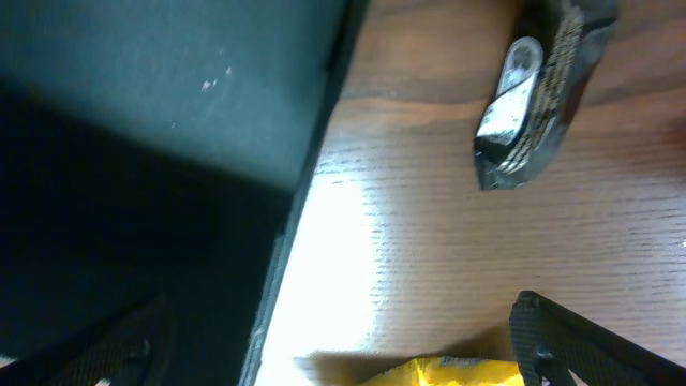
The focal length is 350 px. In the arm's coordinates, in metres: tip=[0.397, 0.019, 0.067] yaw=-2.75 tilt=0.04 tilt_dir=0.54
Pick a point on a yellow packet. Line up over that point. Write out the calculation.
Yellow packet: at (446, 370)
Going straight down, the gripper lands at: (347, 194)
Error right in the picture ≈ 0.060 m
Error up in the picture ≈ -0.108 m
Picture right, in the arm's axes = (cos(yaw), sin(yaw)) = (cos(-2.75), sin(-2.75)) = (-0.924, -0.382)
Picture up, in the arm's axes = (-sin(yaw), cos(yaw)) = (0.382, -0.924)
Move = error right × picture right + error up × picture up = 0.060 × (-0.924, -0.382) + (-0.108) × (0.382, -0.924) = (-0.097, 0.077) m
New position = tip + move = (0.397, 0.019) + (-0.097, 0.077) = (0.300, 0.096) m
Length of the move = √((-0.097)² + 0.077²) = 0.124 m
Lined up before moving (within 0.02 m)? 0.124 ≥ 0.02, so no
